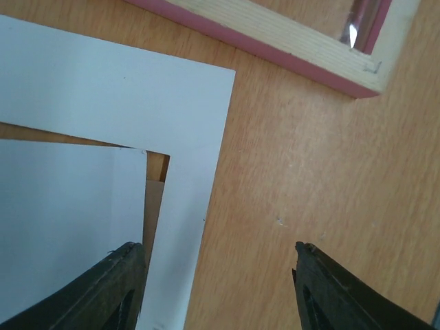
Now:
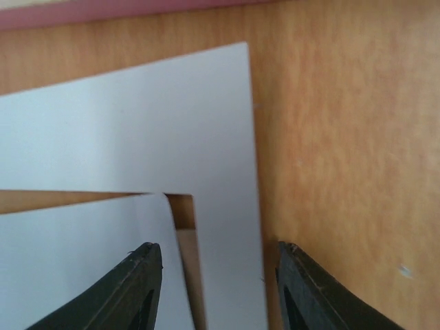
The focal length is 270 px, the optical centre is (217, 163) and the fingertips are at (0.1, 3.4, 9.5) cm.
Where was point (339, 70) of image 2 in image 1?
[275, 105]
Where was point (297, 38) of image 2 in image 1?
[259, 80]
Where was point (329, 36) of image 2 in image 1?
[275, 86]
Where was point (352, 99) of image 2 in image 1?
[277, 123]
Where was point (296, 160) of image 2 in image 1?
[241, 148]
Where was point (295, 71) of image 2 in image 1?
[254, 98]
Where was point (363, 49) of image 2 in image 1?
[288, 99]
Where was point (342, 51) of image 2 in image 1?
[279, 96]
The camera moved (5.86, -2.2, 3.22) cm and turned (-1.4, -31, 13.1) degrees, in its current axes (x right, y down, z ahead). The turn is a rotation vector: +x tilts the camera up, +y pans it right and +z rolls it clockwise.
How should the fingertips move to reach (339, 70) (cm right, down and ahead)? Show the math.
Same point in image 1: (275, 105)
Lens distortion: small
With the camera's turn undone = (275, 105) rotated by (1.4, 31, -13.1) degrees = (445, 42)
Shift in x = 445 - 339 = 106 px
Pixels from centre = 445 - 217 = 228 px
Depth = (focal length * move right - pixels from centre * move ahead) / shift = (270 * 5.86 - 228 * 3.22) / 106 = (1582.2 - 734.16) / 106 = 848.04 / 106 = 8.0 cm
Right of the camera = (x - centre x) * depth / focal length = (339 - 217) * 8.0 / 270 = 3.6 cm
Down from the camera = (y - centre y) * depth / focal length = (70 - 163) * 8.0 / 270 = -2.8 cm
Offset = (right, down, depth) - fingertips = (3.6, -2.8, 8.0) - (0.1, 3.4, 9.5) = (3.5, -6.2, -1.5) cm
Is that point where the fingertips would close? no
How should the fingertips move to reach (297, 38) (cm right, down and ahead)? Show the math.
Same point in image 1: (259, 80)
Lens distortion: small
With the camera's turn undone = (259, 80) rotated by (1.4, 31, -13.1) degrees = (412, 21)
Shift in x = 412 - 297 = 115 px
Pixels from centre = 412 - 217 = 195 px
Depth = (focal length * move right - pixels from centre * move ahead) / shift = (270 * 5.86 - 195 * 3.22) / 115 = (1582.2 - 627.9) / 115 = 954.3 / 115 = 8.3 cm
Right of the camera = (x - centre x) * depth / focal length = (297 - 217) * 8.3 / 270 = 2.5 cm
Down from the camera = (y - centre y) * depth / focal length = (38 - 163) * 8.3 / 270 = -3.8 cm
Offset = (right, down, depth) - fingertips = (2.5, -3.8, 8.3) - (0.1, 3.4, 9.5) = (2.4, -7.2, -1.2) cm
Is that point where the fingertips would close? no
